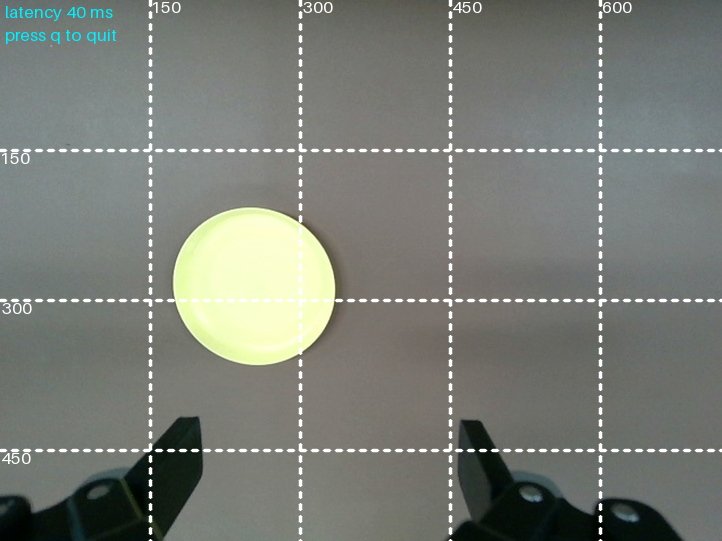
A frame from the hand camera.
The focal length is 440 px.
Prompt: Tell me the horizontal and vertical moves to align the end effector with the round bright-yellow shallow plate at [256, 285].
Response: 112 mm left and 3 mm up to line up with the round bright-yellow shallow plate at [256, 285].

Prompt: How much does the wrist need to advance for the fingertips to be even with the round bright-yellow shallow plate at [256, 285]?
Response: That'd be 354 mm.

